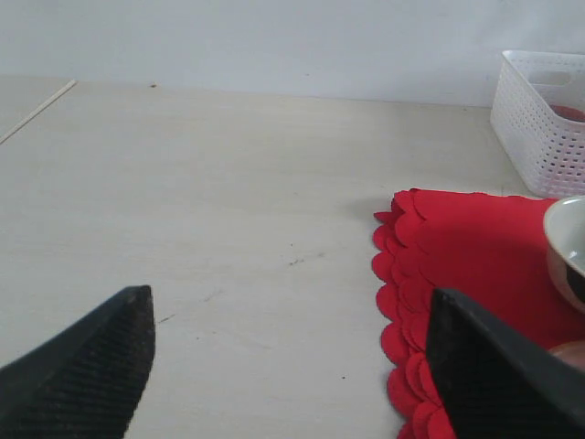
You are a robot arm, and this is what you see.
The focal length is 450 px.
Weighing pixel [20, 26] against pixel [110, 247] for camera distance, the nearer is pixel [110, 247].
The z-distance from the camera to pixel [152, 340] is 11.9 centimetres.
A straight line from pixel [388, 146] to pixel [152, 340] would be 42.8 centimetres long.
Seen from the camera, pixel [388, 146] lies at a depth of 51.0 centimetres.
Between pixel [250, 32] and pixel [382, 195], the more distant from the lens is pixel [250, 32].
